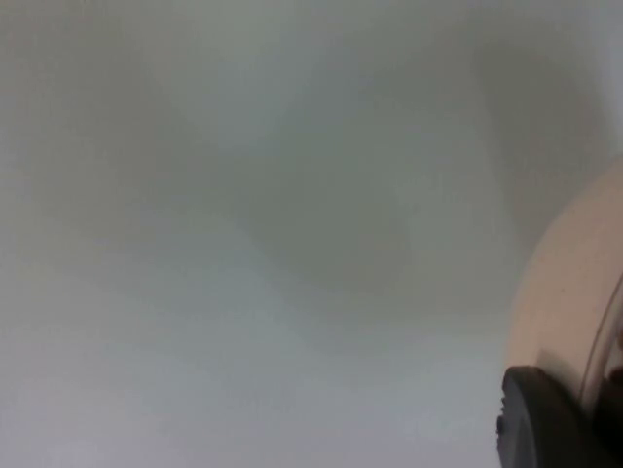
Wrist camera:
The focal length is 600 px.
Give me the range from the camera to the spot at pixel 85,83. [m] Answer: The spot at pixel 85,83 appears at a camera distance of 0.224 metres.
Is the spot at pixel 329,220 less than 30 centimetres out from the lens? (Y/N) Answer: Y
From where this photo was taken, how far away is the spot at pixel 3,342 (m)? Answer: The camera sees the spot at pixel 3,342 at a depth of 0.235 metres.
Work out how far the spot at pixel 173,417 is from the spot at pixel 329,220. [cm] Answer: Taking depth into account, the spot at pixel 173,417 and the spot at pixel 329,220 are 10.3 centimetres apart.
